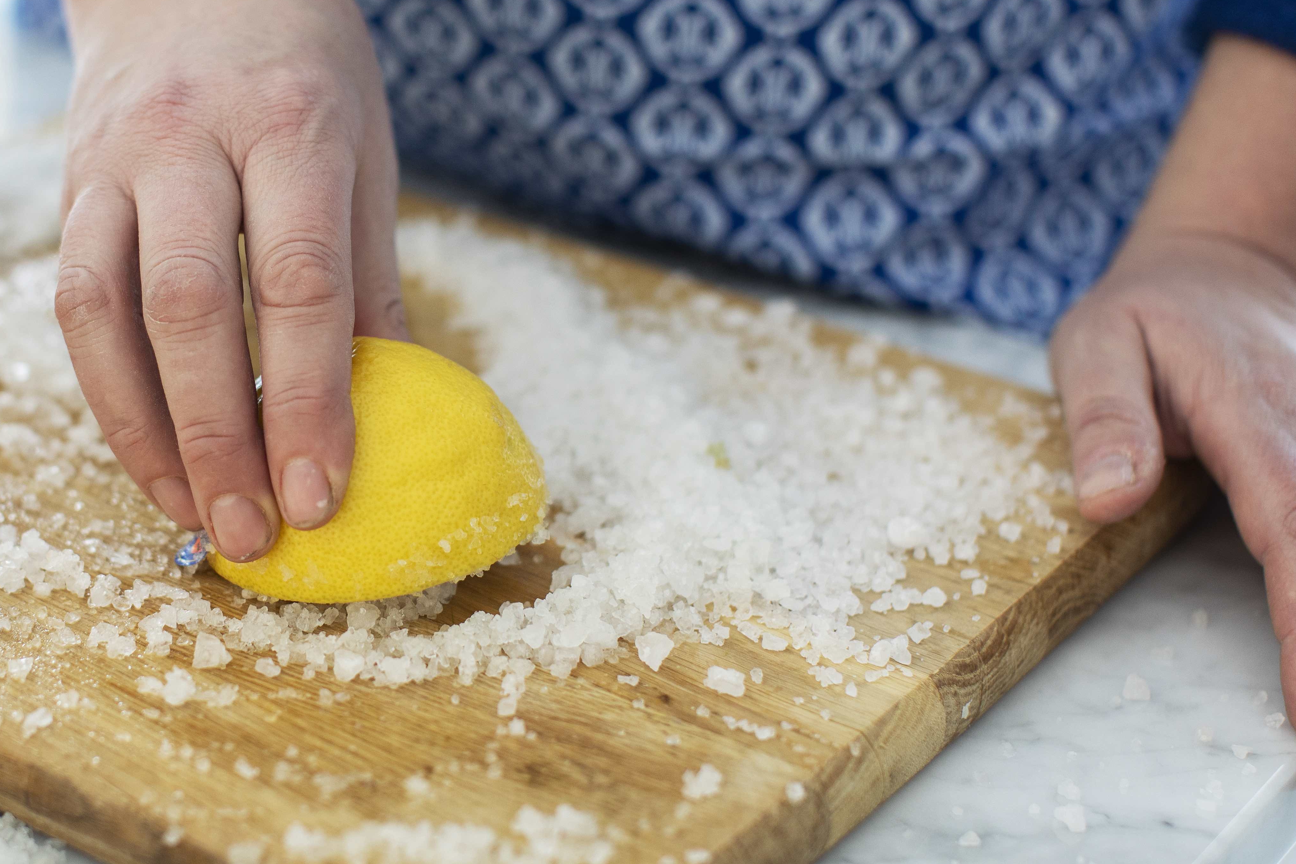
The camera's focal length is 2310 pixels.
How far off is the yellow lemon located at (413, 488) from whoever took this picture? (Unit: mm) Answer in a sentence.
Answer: The estimated depth of the yellow lemon located at (413, 488) from the camera is 501 millimeters.
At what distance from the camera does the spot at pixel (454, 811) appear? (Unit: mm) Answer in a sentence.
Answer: The distance from the camera to the spot at pixel (454, 811) comes out to 460 millimeters.
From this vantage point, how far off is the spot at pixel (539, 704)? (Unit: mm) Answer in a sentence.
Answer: From where the picture was taken, the spot at pixel (539, 704) is about 489 millimeters away.
